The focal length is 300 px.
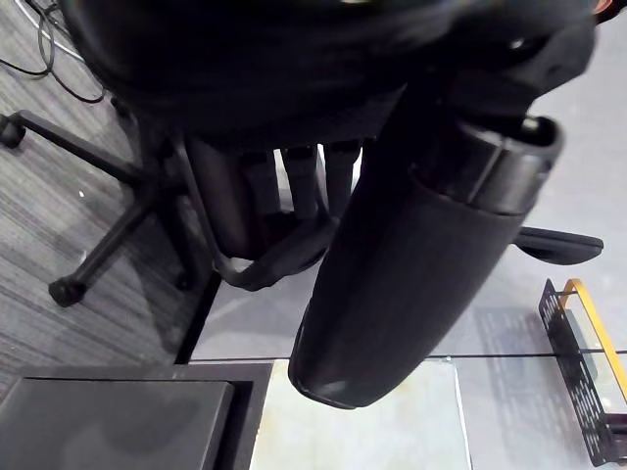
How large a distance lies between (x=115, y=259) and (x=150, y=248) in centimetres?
11.7

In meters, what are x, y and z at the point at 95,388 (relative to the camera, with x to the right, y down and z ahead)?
(-0.232, 0.141, 0.299)

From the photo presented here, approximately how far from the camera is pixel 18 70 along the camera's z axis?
65.0 centimetres

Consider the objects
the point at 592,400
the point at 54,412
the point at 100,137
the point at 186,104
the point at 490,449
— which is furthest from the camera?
the point at 100,137

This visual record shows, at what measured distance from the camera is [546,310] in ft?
2.09

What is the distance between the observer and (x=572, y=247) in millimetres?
407

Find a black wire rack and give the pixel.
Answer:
[585, 373]

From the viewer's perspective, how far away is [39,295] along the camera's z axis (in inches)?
26.09

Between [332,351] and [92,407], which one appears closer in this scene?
[332,351]

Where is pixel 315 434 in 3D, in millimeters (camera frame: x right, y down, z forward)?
(-7, 133, 213)

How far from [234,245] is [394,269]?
1.799ft

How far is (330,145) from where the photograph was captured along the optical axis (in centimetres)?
11.0

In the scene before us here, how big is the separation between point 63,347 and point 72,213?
324 millimetres

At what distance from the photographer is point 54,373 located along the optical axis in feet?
1.09

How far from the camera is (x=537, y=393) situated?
0.60m

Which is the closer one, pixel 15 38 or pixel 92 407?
pixel 92 407

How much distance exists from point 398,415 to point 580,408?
1.590 ft

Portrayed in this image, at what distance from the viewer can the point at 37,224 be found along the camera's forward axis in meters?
0.68
